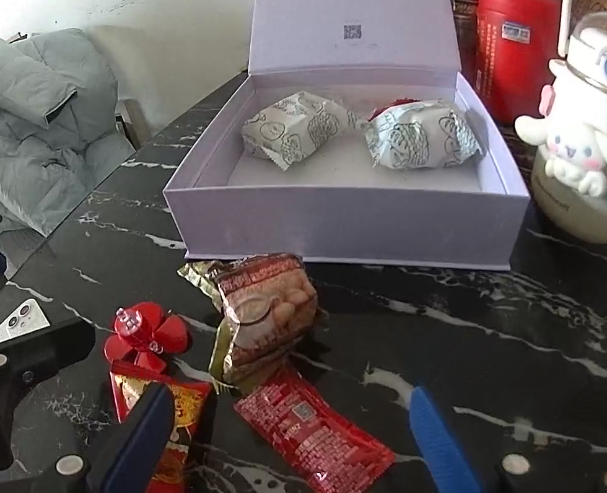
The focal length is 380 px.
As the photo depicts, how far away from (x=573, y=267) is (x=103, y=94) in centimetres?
95.0

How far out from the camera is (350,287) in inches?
9.15

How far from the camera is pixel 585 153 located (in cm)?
18.0

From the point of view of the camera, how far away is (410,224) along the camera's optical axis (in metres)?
0.218

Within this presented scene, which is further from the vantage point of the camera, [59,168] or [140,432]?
[59,168]

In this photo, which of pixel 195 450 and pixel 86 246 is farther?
pixel 86 246

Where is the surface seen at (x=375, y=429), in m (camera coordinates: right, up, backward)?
(0.036, -0.087, -0.166)

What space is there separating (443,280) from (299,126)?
172mm

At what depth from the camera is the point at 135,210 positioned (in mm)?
325

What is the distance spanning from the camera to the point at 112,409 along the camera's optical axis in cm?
18.6

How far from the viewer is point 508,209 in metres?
0.196

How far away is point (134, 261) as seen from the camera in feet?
0.902

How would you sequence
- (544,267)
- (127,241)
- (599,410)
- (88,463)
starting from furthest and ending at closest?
(127,241) → (544,267) → (599,410) → (88,463)

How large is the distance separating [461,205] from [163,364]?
19.2 cm

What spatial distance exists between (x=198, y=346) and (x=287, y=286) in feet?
0.251

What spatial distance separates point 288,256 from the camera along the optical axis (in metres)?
0.189

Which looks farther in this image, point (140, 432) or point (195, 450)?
point (195, 450)

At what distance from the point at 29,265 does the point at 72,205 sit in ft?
1.567

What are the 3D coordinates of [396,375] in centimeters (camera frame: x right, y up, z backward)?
(4.9, -6.6, -18.6)

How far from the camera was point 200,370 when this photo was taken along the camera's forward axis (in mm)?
201

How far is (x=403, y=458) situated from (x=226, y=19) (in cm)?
76.3

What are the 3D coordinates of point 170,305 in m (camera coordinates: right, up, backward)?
(-0.088, -0.038, -0.239)

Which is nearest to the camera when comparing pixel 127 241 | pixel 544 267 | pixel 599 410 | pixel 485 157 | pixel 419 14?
pixel 599 410
